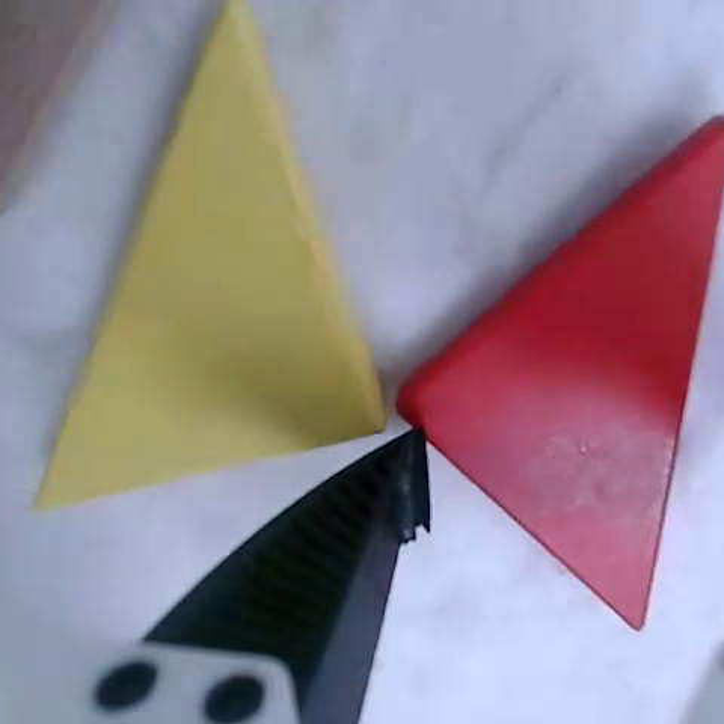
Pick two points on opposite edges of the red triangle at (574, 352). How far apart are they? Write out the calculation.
Actual size: about 3.8 cm
Edge pixels: (463, 331), (690, 375)
Apparent size = sqrt((690 - 463)^2 + (375 - 331)^2) = 231 px
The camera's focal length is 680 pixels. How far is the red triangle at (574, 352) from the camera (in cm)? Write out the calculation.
Depth = focal length * actual size / apparent size = 680 * 3.8 / 231 = 11.2 cm
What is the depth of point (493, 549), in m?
0.137
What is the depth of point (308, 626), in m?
0.085
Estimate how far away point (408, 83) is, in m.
0.101
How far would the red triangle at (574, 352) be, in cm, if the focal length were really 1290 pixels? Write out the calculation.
Depth = focal length * actual size / apparent size = 1290 * 3.8 / 231 = 21.2 cm
